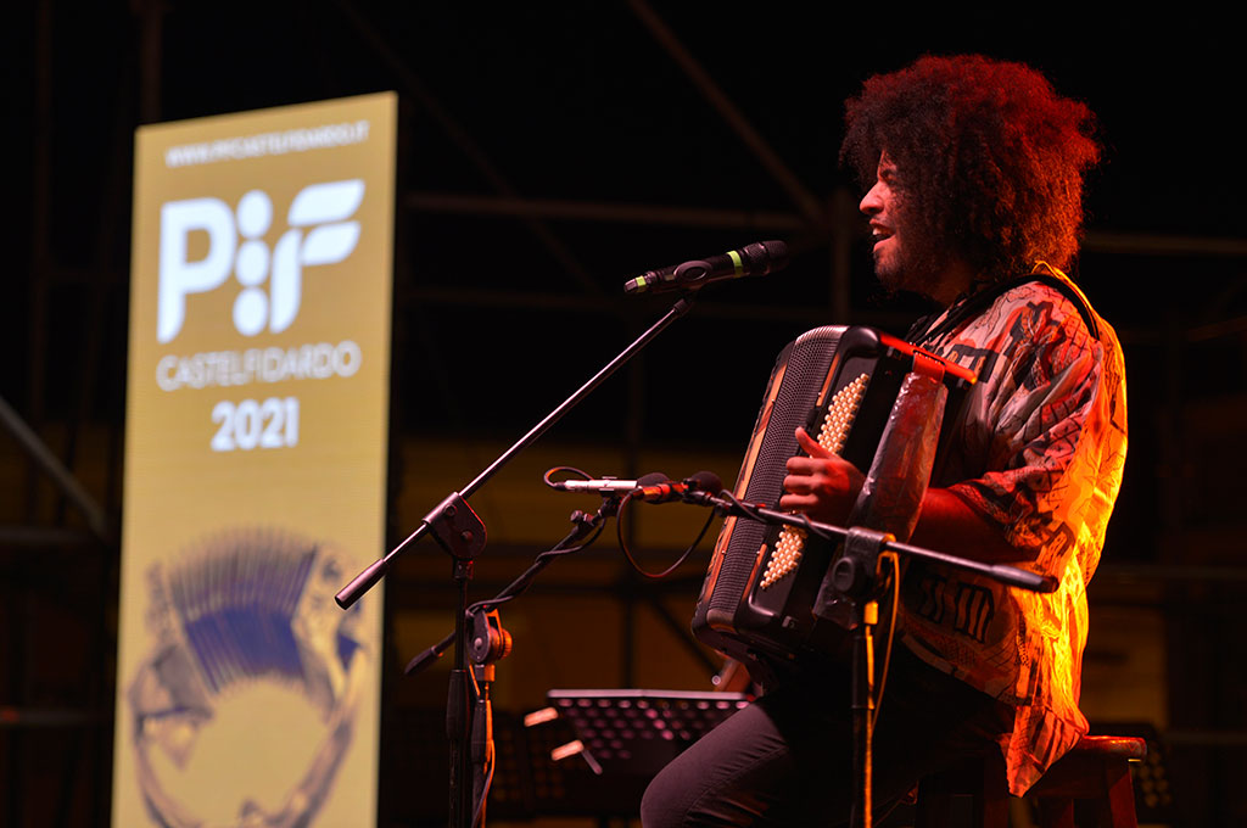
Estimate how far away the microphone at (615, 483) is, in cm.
437.1
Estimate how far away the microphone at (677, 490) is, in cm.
416.4
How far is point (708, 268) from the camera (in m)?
5.023
